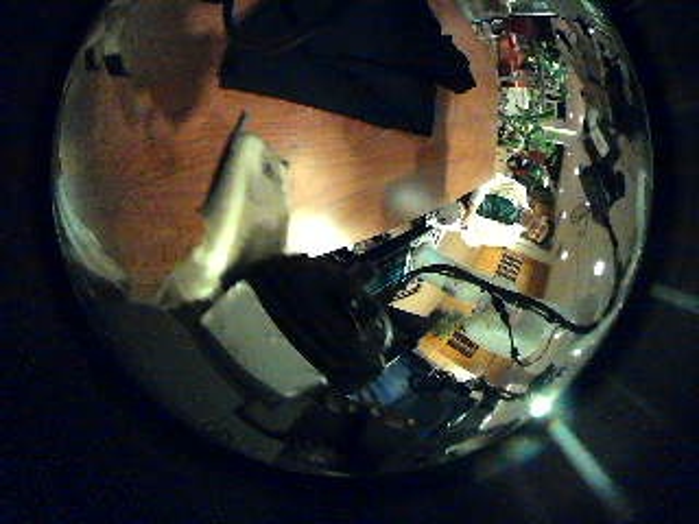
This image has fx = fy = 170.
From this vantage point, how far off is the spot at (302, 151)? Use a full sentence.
The picture puts the spot at (302, 151) at a depth of 17.3 centimeters.
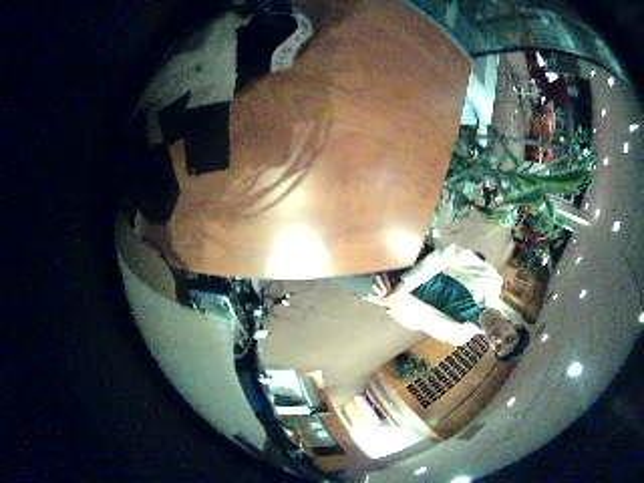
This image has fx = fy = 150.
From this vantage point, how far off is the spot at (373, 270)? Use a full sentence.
The picture puts the spot at (373, 270) at a depth of 33.5 centimeters.
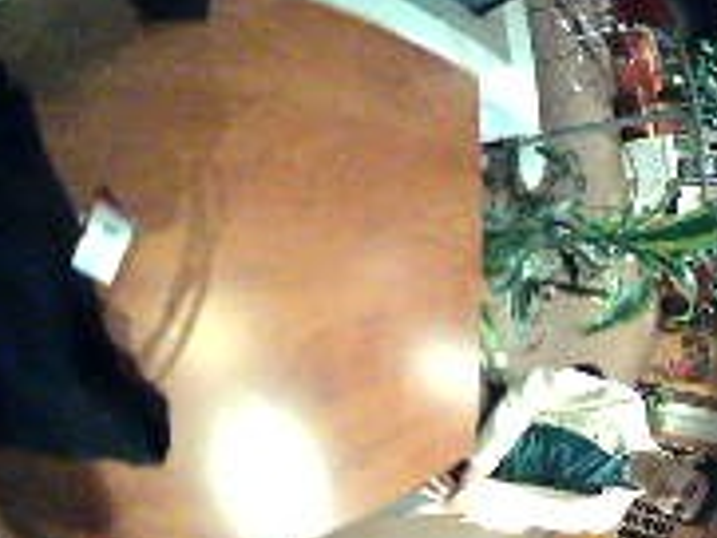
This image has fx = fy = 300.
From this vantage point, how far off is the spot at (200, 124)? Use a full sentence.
The picture puts the spot at (200, 124) at a depth of 22.6 centimeters.
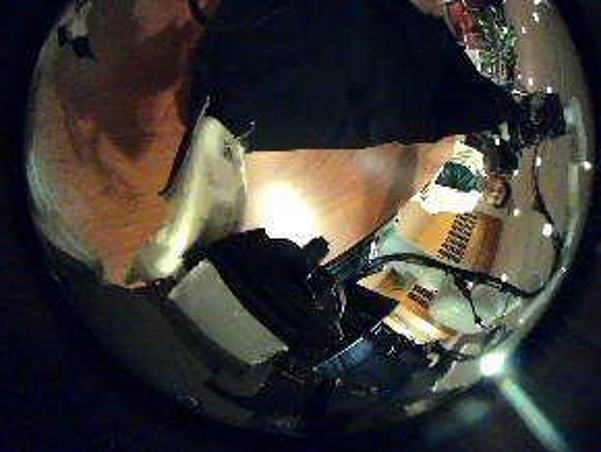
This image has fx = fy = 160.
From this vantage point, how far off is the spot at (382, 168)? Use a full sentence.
The picture puts the spot at (382, 168) at a depth of 20.2 centimeters.
